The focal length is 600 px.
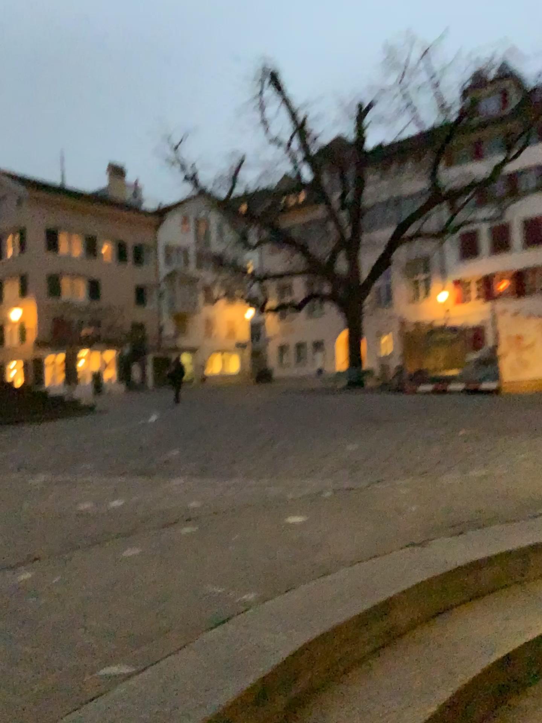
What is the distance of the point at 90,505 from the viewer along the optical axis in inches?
161

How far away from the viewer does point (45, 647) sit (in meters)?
1.82

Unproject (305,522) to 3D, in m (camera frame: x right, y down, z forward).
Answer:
(0.20, 0.95, 3.38)

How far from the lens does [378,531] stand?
302 cm

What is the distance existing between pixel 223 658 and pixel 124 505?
8.43 ft

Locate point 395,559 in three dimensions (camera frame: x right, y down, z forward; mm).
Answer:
(524, 859, 2521)

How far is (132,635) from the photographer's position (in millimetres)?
1855

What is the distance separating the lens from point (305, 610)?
2018 millimetres

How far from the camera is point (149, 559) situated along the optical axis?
2.77 metres

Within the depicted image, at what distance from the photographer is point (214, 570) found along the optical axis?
251 centimetres

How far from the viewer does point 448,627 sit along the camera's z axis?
2188 millimetres

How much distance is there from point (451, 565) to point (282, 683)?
1136 mm

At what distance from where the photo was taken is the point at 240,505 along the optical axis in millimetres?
4027

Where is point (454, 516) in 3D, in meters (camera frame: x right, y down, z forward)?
(0.98, 0.86, 3.19)

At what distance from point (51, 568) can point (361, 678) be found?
1.62m
